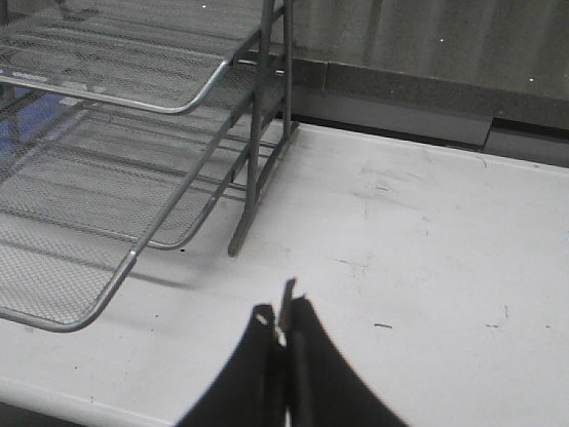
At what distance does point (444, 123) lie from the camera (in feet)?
2.240

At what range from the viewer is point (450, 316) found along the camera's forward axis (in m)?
0.454

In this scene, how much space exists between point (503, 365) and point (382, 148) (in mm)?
343

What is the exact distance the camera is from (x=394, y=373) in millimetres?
401

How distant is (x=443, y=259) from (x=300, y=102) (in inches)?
12.24

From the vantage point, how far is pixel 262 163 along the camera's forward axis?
61.1 centimetres

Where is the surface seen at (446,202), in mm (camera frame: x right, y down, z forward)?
(189, -13, 595)

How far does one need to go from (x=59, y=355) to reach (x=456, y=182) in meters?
0.478

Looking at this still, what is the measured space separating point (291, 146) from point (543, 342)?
36.9 cm

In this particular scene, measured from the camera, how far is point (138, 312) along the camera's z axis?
42.6 centimetres

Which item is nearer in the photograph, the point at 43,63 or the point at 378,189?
the point at 43,63

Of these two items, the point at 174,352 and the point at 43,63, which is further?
the point at 43,63

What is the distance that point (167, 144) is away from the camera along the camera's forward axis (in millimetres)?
619

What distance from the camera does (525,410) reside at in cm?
38.5

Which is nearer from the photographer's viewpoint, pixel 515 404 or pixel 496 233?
pixel 515 404

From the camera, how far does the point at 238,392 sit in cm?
7.7

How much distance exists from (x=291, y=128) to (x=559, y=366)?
1.379 ft

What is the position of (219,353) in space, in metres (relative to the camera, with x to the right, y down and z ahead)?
(-0.051, 0.110, 0.401)

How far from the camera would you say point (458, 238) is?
1.783 feet

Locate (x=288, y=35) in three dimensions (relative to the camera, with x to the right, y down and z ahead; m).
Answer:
(0.004, -0.191, 0.540)

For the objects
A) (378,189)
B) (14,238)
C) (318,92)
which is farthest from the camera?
(318,92)

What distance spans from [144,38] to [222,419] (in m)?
0.491

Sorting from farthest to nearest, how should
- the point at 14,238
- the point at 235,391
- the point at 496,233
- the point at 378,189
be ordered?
1. the point at 378,189
2. the point at 496,233
3. the point at 14,238
4. the point at 235,391
